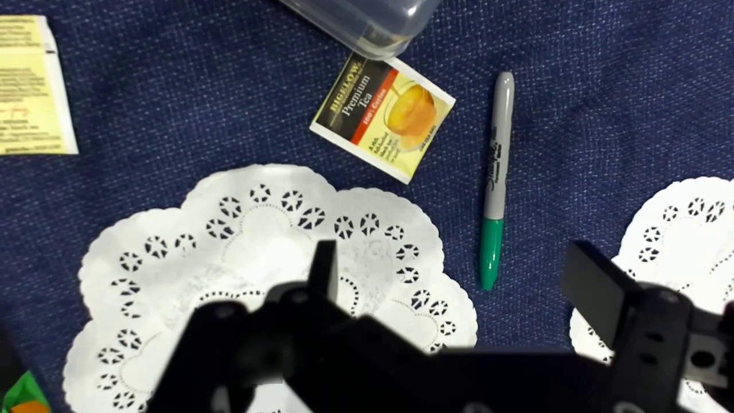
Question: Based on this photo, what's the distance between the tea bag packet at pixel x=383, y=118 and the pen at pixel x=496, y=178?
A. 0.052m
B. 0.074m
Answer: B

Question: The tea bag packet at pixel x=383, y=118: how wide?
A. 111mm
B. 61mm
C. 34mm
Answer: B

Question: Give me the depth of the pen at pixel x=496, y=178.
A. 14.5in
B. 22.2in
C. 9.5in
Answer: C

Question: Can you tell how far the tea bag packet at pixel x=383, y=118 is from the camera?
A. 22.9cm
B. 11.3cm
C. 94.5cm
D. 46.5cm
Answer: A

